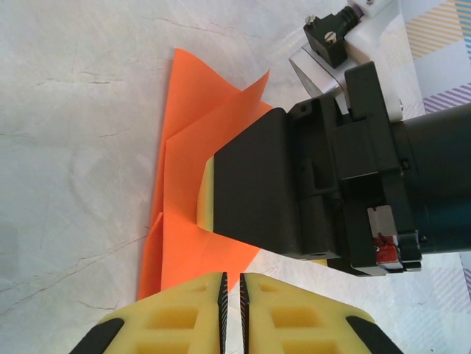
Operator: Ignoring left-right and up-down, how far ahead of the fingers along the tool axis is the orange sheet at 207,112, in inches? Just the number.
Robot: 5
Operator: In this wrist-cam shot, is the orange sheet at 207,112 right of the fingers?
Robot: no
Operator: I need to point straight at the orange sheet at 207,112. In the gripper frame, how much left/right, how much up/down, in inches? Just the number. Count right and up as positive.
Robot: (-1, 1)
